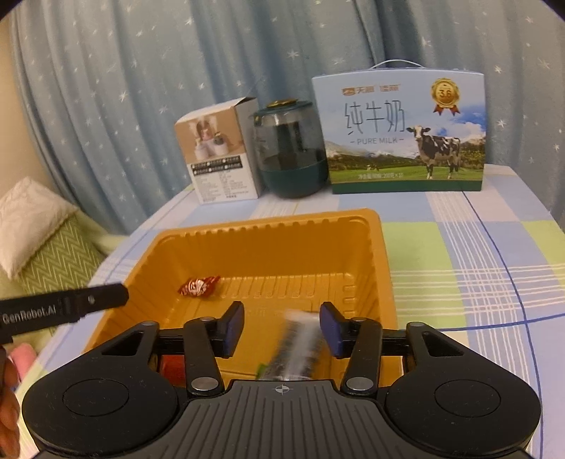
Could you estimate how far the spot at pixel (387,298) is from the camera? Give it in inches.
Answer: About 6.9 in
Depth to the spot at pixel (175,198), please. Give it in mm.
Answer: About 618 mm
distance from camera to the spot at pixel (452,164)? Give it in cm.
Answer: About 35.1 cm
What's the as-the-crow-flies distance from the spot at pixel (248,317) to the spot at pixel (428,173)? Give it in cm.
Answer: About 35.2 cm
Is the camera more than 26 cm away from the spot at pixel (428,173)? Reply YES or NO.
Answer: YES
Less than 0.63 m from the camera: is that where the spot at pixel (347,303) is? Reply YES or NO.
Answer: YES
